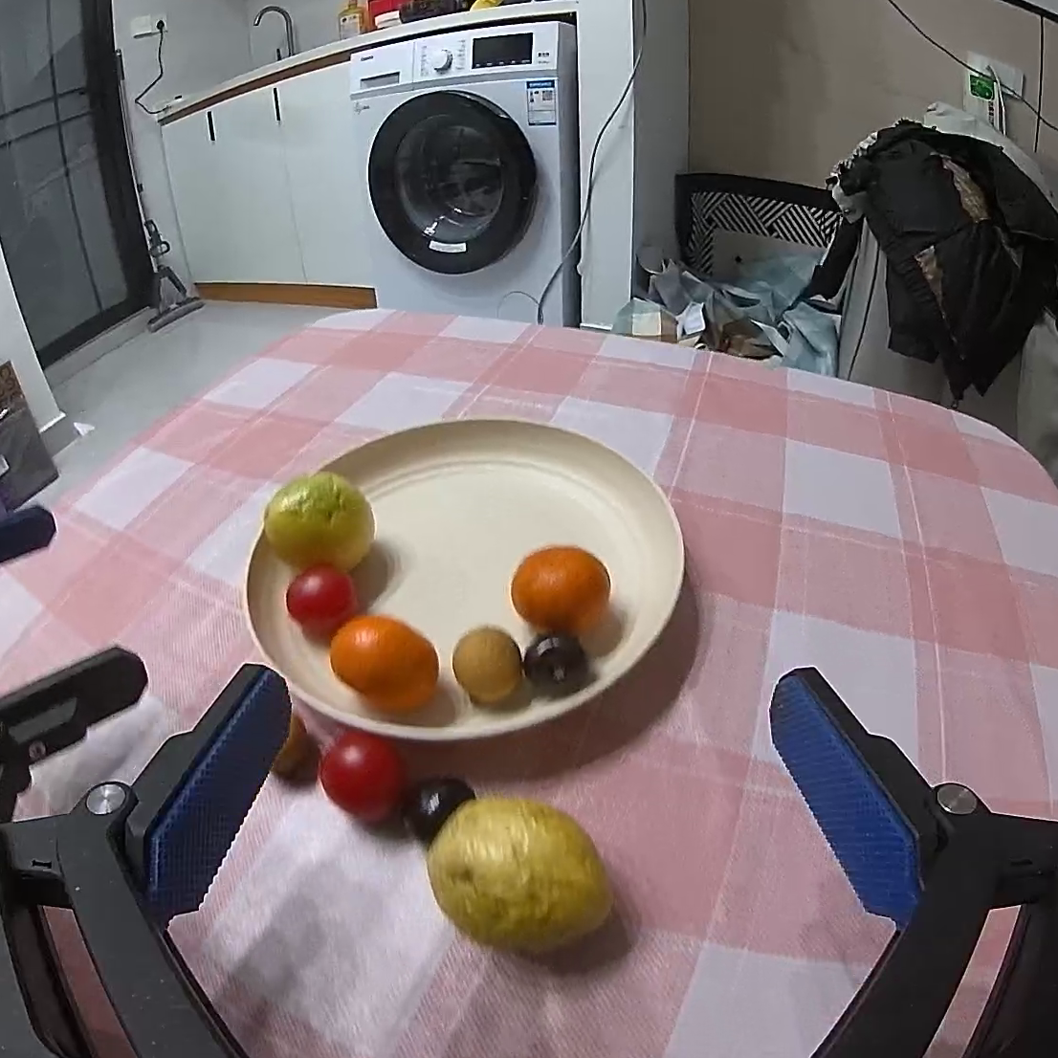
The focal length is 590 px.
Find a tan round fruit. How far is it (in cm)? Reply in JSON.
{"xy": [484, 660], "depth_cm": 21.3}
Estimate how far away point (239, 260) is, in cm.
198.2
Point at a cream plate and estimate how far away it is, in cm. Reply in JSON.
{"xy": [463, 495], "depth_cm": 32.1}
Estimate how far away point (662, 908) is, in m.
0.158
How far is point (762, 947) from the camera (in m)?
0.142
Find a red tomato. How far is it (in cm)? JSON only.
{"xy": [362, 777], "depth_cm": 17.5}
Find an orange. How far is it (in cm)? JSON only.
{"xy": [378, 655], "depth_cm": 19.9}
